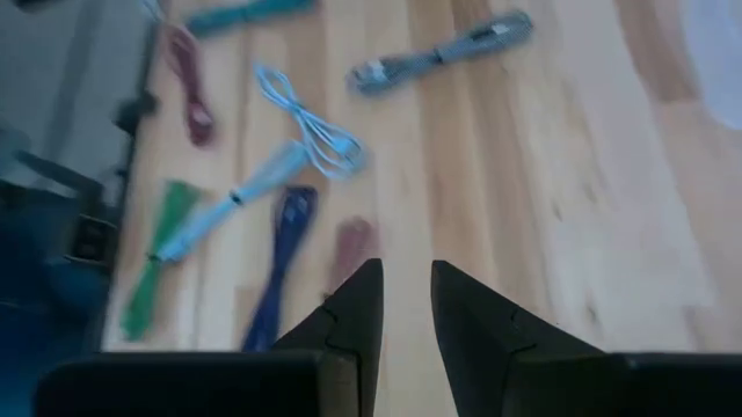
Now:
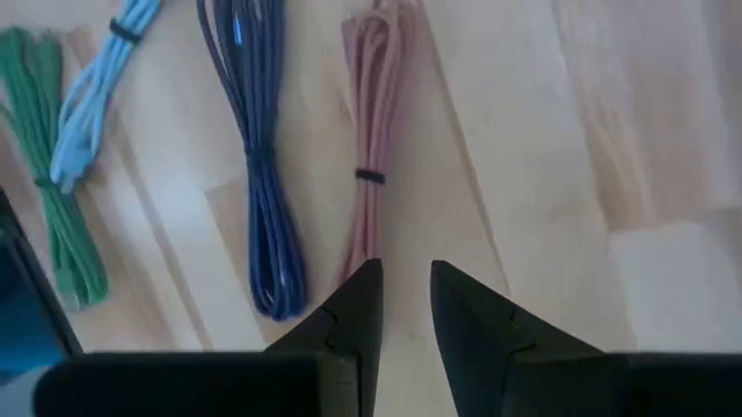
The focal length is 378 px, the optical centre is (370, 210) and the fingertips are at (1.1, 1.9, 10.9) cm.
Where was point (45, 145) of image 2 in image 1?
[163, 237]
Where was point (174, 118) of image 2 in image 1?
[238, 246]
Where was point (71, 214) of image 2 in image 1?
[154, 279]
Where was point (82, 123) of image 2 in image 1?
[190, 233]
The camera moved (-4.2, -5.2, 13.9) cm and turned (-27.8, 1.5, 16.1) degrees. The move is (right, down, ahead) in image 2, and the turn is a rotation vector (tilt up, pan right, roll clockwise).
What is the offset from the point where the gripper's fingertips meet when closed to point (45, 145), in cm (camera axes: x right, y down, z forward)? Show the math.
Same point in image 1: (163, 237)
Lens distortion: small
Corrected for the turn = (163, 237) rotated by (27.8, -1.5, -16.1) degrees = (129, 111)
Shift in x = 129 - 45 = 84 px
Pixels from centre = 129 - 370 = -241 px
Depth = (focal length × move right - pixels from centre × move ahead) / shift = (378 × (-4.2) - (-241) × 13.9) / 84 = (-1587.6 - (-3349.9)) / 84 = 1762.3 / 84 = 21.0 cm
Right of the camera ≈ -18.3 cm
Down from the camera ≈ -3.7 cm
From the fingertips = (right, down, depth) - fingertips = (-18.3, -3.7, 21.0) - (1.1, 1.9, 10.9) = (-19.4, -5.6, 10.1) cm
Is that point where the fingertips would close? no
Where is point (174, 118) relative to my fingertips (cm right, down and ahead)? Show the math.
Same point in image 1: (238, 246)
Lens distortion: small
Corrected for the turn = (238, 246) rotated by (27.8, -1.5, -16.1) degrees = (209, 98)
Shift in x = 209 - 174 = 35 px
Pixels from centre = 209 - 370 = -161 px
Depth = (focal length × move right - pixels from centre × move ahead) / shift = (378 × (-4.2) - (-161) × 13.9) / 35 = (-1587.6 - (-2237.9)) / 35 = 650.3 / 35 = 18.6 cm
Right of the camera = (x - centre x) × depth / focal length = (174 - 370) × 18.6 / 378 = -9.6 cm
Down from the camera = (y - centre y) × depth / focal length = (118 - 210) × 18.6 / 378 = -4.5 cm
From the fingertips = (right, down, depth) - fingertips = (-9.6, -4.5, 18.6) - (1.1, 1.9, 10.9) = (-10.7, -6.4, 7.7) cm
Is that point where the fingertips would close? no
